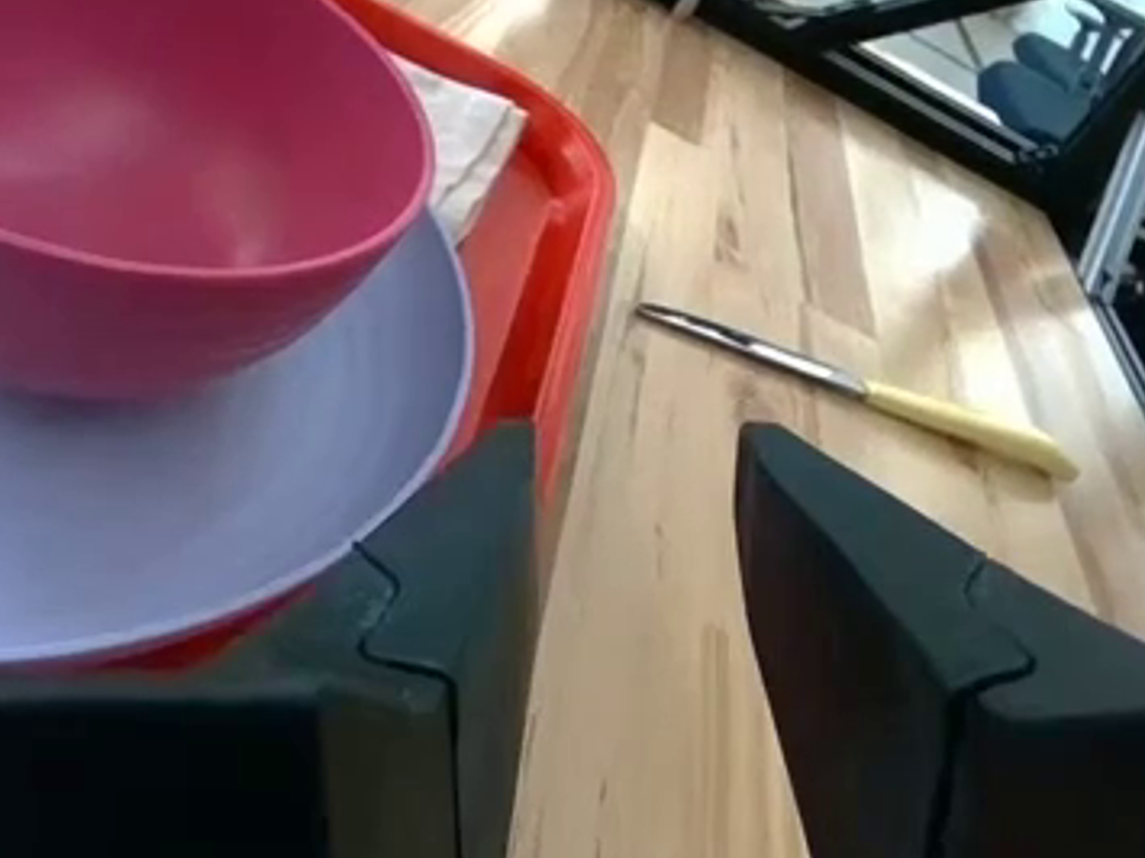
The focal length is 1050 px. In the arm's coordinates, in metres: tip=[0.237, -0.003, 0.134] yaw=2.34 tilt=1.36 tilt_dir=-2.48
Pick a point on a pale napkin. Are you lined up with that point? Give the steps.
Pale napkin: at (478, 124)
Where the gripper would land if lowered straight down: below the image
Gap right in the image ≈ 0.009 m
Gap up in the image ≈ 0.335 m
Image right, in the arm's axes = (cos(yaw), sin(yaw)) = (cos(2.34), sin(2.34)) = (-0.696, 0.718)
Image up, in the arm's axes = (-sin(yaw), cos(yaw)) = (-0.718, -0.696)
Move = gap right · image right + gap up · image up = 0.009 · (-0.696, 0.718) + 0.335 · (-0.718, -0.696) = (-0.247, -0.227) m
Goal = tip + move = (0.237, -0.003) + (-0.247, -0.227) = (-0.010, -0.230) m
Distance to move = √((-0.247)² + (-0.227)²) = 0.335 m
Lined up (within 0.02 m)? 0.335 ≥ 0.02, so no
